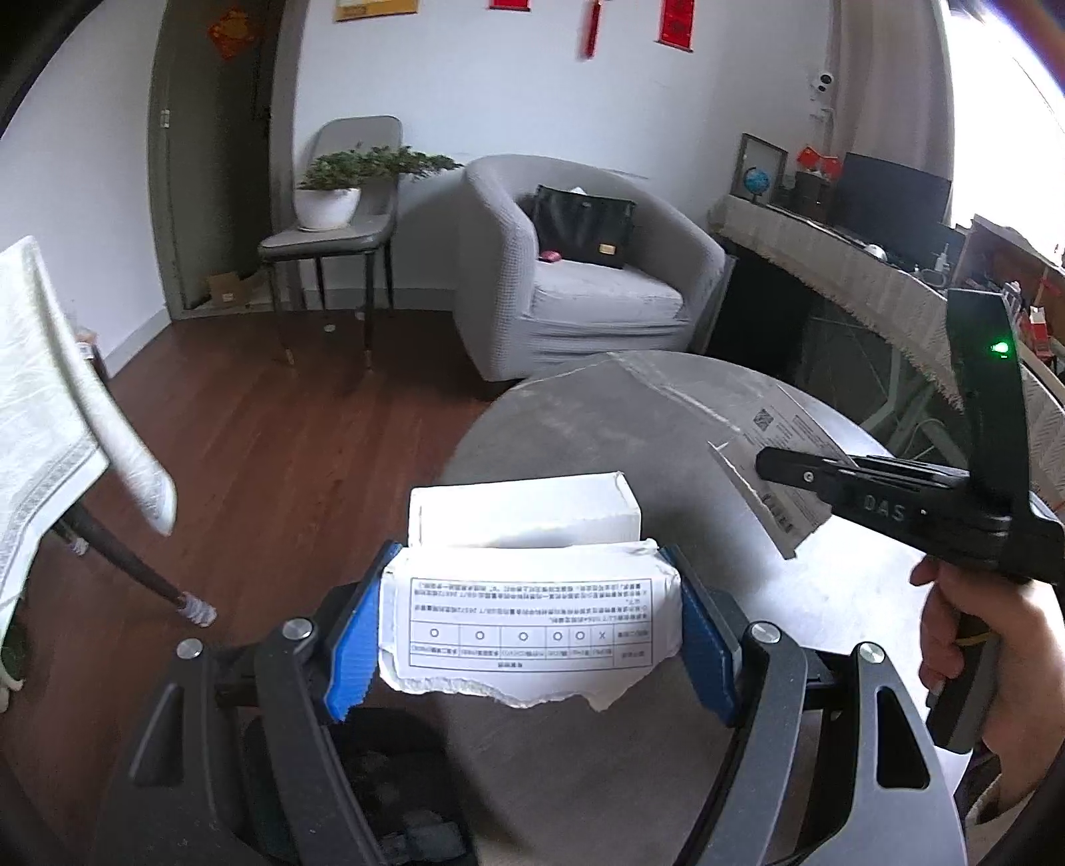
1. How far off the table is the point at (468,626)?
8.2 centimeters
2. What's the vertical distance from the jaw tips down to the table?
6.2 centimeters
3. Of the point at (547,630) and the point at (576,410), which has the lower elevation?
the point at (576,410)
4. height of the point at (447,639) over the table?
8.1 centimeters
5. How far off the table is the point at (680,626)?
8.8 centimeters
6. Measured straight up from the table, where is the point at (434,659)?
7.8 centimeters
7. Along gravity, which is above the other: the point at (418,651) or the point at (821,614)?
the point at (418,651)
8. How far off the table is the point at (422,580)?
8.5 centimeters
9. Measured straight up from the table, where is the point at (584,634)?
8.4 centimeters
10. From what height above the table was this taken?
17.2 centimeters
